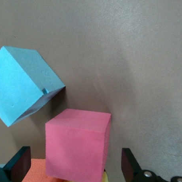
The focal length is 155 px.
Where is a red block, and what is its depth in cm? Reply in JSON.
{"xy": [77, 145], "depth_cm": 14.9}
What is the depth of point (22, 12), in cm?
19.6
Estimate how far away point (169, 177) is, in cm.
19.4
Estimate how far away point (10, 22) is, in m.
0.20
